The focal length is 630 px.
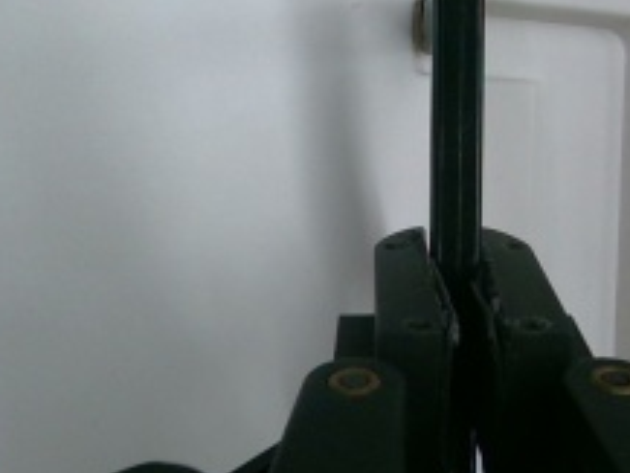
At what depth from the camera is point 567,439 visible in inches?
2.70

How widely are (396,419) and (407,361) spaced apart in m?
0.01

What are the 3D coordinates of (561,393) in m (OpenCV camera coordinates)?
(0.029, 0.018, 0.070)

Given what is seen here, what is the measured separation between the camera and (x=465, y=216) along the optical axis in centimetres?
9.0

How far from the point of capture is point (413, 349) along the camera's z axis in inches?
2.99

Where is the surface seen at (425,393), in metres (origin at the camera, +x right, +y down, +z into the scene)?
(0.014, 0.019, 0.076)

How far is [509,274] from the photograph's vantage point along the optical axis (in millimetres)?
87

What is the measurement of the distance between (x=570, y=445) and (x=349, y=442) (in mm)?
26

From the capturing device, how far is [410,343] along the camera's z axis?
76 millimetres

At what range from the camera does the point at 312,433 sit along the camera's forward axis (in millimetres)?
64

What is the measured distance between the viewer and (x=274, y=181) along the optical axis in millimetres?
145

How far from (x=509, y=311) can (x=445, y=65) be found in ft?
0.12

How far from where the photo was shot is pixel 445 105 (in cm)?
8.8

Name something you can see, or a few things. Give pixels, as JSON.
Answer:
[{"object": "lid", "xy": [187, 192]}]

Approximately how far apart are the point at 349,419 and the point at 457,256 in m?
0.03
